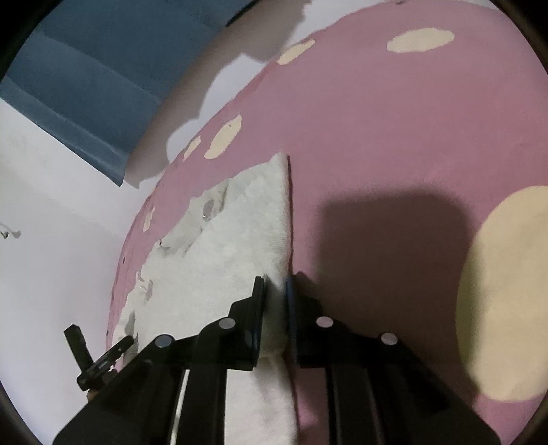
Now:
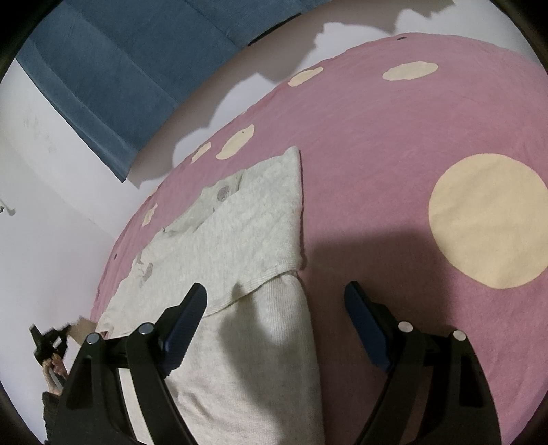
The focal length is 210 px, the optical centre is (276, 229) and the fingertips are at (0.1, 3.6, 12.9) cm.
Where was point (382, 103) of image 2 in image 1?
[392, 83]
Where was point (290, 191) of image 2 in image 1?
[275, 228]
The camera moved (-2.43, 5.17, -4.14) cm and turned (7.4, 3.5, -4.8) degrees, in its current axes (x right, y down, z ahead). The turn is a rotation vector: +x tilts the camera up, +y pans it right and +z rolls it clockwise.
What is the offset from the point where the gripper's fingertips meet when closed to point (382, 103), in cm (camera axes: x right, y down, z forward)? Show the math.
Match in image 1: (392, 83)
Lens distortion: too large to triangulate
Depth by eye ≈ 19.8 cm
Right of the camera ≈ 13.0 cm
Down from the camera ≈ -15.5 cm
From the fingertips = (right, down, depth) − fingertips = (13.0, -15.5, 19.8) − (0.1, 3.6, 12.9) = (12.9, -19.1, 6.9) cm
Would the fingertips close on that exact spot? no
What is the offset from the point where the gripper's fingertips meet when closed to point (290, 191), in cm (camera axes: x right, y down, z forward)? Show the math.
Match in image 1: (275, 228)
Lens distortion: small
With the camera's turn undone = (275, 228) rotated by (-7.4, -3.5, 4.8) degrees = (261, 255)
Disparity in y = 255 − 191 = 64 px
Pixels from centre = 255 − 229 = 26 px
Depth = (focal length × move down − pixels from centre × move ahead) / disparity = (210 × 5.17 − 26 × (-4.14)) / 64 = (1085.7 − (-107.64)) / 64 = 1193.34 / 64 = 18.6 cm
Right of the camera = (x − centre x) × depth / focal length = (290 − 276) × 18.6 / 210 = 1.2 cm
Down from the camera = (y − centre y) × depth / focal length = (191 − 229) × 18.6 / 210 = -3.4 cm
From the fingertips = (right, down, depth) − fingertips = (1.2, -3.4, 18.6) − (0.1, 3.6, 12.9) = (1.1, -7.0, 5.7) cm
Would the fingertips close on that exact spot? no
